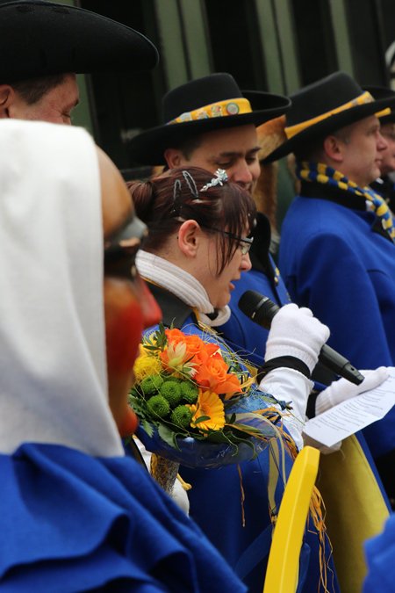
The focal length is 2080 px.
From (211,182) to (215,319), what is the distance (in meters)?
0.37

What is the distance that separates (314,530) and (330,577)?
0.22m

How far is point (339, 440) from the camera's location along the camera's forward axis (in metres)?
5.27

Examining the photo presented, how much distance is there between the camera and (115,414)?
2.61m

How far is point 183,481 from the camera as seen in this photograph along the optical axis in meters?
4.62

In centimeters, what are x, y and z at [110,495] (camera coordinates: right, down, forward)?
(-10, 23, 239)

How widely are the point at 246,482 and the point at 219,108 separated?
2.96 meters

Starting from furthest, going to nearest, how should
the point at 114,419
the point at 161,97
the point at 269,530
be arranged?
1. the point at 161,97
2. the point at 269,530
3. the point at 114,419

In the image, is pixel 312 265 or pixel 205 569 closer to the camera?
pixel 205 569

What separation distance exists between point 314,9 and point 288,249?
5.63 metres

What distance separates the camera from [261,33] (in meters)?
12.0

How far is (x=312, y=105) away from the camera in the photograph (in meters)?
8.73

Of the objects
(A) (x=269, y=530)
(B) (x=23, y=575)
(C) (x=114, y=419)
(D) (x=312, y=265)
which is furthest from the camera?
(D) (x=312, y=265)

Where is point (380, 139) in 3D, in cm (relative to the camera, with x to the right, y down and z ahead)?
(88, -75, 997)

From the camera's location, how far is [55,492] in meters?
2.35

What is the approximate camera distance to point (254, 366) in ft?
17.8

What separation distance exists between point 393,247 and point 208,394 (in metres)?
3.91

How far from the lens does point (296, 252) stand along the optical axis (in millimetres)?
7570

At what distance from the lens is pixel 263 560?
4.80 meters

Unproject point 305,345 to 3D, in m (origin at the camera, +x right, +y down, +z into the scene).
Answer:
(0.28, 0.13, 5.36)

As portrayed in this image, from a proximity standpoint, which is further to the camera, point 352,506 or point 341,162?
point 341,162

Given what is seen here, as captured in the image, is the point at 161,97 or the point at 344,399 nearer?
the point at 344,399

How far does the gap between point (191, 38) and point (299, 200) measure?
9.02 feet
